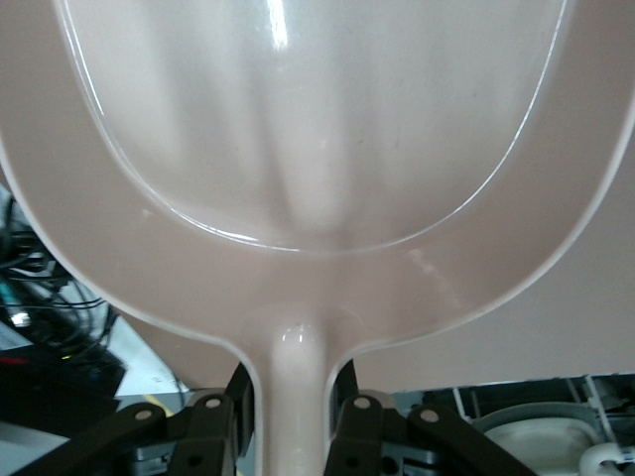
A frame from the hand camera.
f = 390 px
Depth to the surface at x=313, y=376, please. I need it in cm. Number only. 14
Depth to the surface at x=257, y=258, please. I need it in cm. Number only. 18
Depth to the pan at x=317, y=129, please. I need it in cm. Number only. 17
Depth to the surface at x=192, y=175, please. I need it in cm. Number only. 18
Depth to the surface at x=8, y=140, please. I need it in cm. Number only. 13
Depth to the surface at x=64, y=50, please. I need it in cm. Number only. 16
